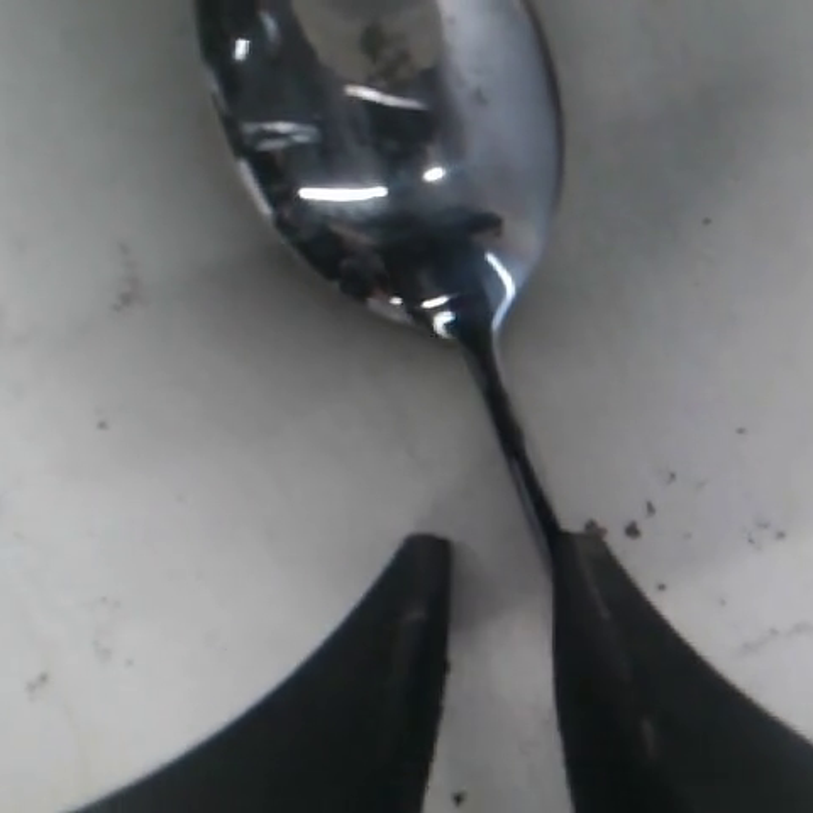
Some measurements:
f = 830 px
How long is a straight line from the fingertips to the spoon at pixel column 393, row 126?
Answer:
6.6 cm
